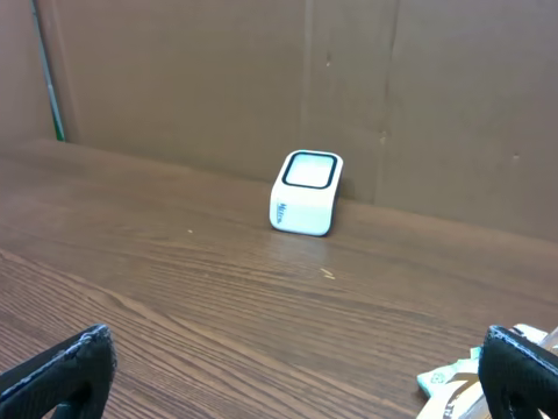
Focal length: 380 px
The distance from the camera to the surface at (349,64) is 59.0 cm.
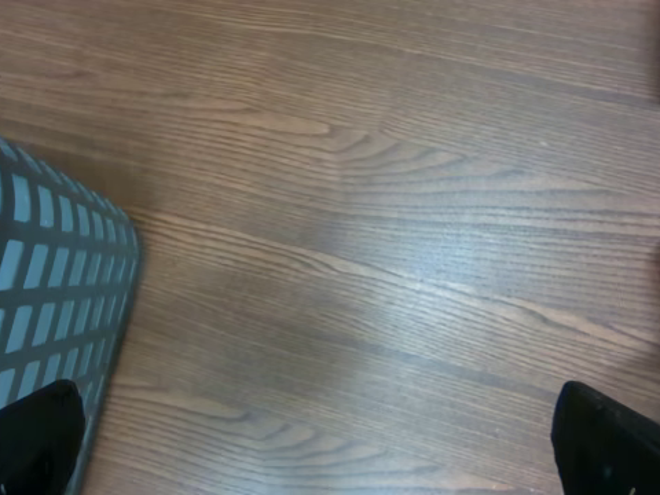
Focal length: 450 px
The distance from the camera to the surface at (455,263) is 42.3 cm.
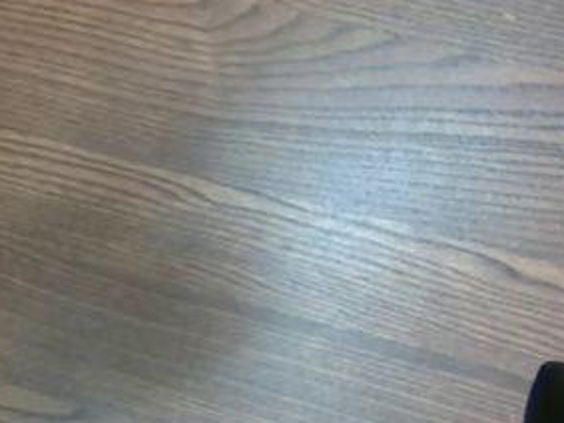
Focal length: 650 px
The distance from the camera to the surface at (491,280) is 43.9 cm.
